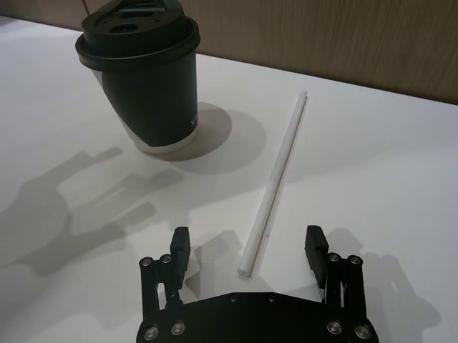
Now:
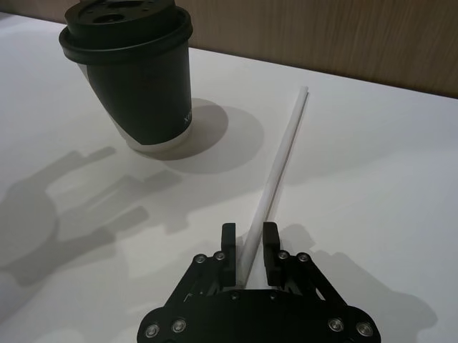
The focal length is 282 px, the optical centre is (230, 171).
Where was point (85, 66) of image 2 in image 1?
[100, 73]
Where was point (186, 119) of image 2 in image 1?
[192, 122]
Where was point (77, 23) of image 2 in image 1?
[94, 33]
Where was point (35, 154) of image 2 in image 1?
[47, 154]
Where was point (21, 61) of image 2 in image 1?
[30, 66]
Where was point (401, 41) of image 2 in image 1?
[395, 48]
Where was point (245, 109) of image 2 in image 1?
[247, 113]
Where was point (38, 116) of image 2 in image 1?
[48, 118]
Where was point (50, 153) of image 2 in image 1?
[61, 153]
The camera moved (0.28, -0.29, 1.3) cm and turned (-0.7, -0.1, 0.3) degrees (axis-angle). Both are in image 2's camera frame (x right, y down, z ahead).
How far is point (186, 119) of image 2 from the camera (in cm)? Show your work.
In image 1: (192, 122)
Lens distortion: small
Corrected for the turn = (192, 122) rotated by (0.7, 0.1, -0.3) degrees = (192, 119)
Shift in x = 192 − 186 = 6 px, too small to triangulate
Estimated depth ≈ 23.3 cm
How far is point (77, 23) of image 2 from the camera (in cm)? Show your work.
In image 1: (94, 33)
Lens distortion: small
Corrected for the turn = (94, 33) rotated by (0.7, 0.1, -0.3) degrees = (93, 30)
Shift in x = 93 − 77 = 16 px
Pixels from centre = 93 − 230 = -137 px
Depth = (focal length × move right − pixels from centre × move ahead) ÷ shift = (282 × 0.28 − (-137) × 1.3) ÷ 16 = (78.96 − (-178.1)) ÷ 16 = 257.06 ÷ 16 = 16.1 cm
